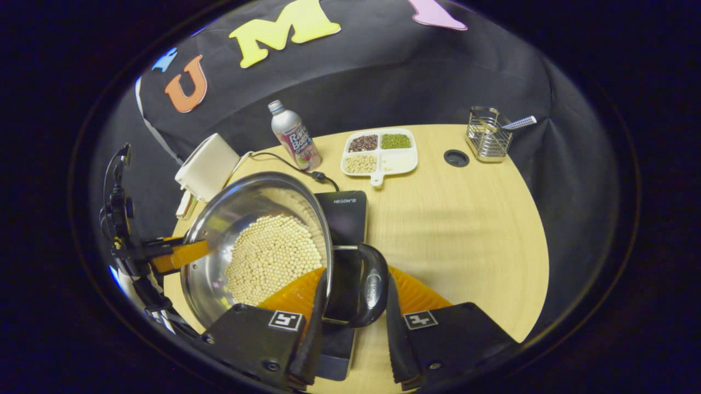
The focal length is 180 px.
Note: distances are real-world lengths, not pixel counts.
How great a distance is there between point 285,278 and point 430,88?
0.508 meters

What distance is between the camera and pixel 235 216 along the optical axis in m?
0.231

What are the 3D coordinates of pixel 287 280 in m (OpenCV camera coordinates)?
(-0.075, 0.105, 0.175)

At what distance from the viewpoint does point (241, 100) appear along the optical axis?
1.096 ft

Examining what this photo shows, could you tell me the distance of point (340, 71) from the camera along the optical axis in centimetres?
29.5

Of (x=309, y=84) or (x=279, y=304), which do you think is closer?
(x=279, y=304)

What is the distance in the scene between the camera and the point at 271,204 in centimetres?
22.8

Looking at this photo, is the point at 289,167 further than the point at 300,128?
Yes

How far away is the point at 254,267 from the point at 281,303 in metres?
0.150

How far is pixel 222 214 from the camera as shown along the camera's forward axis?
22.0 cm

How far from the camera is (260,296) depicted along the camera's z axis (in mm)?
166

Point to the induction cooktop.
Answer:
[345, 219]

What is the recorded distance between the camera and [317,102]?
0.375 meters

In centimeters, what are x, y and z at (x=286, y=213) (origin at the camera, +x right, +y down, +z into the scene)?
(-9.1, 1.9, 22.9)

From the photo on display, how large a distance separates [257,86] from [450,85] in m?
0.493

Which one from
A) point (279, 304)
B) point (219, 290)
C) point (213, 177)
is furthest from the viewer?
point (213, 177)

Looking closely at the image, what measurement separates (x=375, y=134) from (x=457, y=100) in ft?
0.883

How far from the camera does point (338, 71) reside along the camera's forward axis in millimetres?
297
